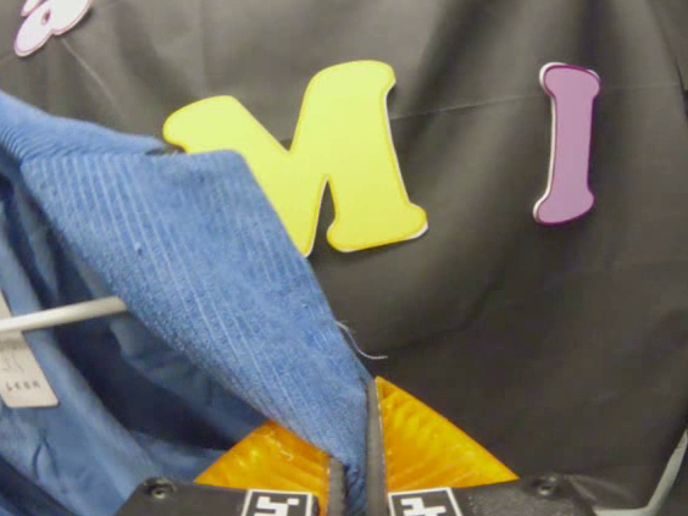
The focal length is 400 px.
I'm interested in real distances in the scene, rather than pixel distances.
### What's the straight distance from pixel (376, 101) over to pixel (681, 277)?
About 26.6 in apart.

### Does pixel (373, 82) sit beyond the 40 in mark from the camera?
No.

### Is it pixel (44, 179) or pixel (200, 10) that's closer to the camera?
I'd say pixel (44, 179).

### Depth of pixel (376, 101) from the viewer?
Close to 19.7 in.

